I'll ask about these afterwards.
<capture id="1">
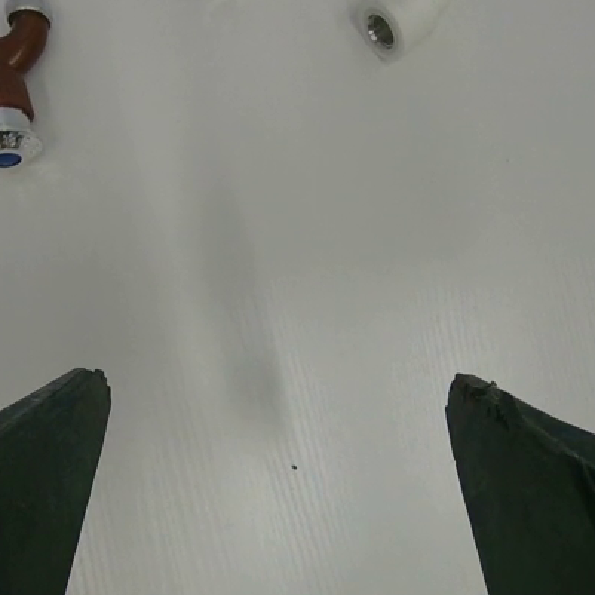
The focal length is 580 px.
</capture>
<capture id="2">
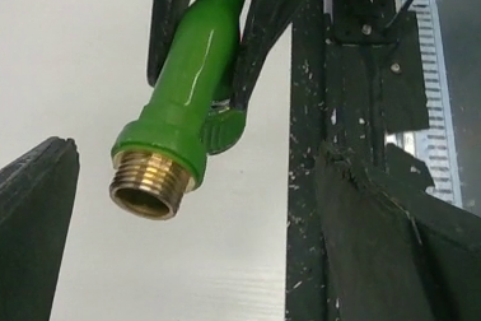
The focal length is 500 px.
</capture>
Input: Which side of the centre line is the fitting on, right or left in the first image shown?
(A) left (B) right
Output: B
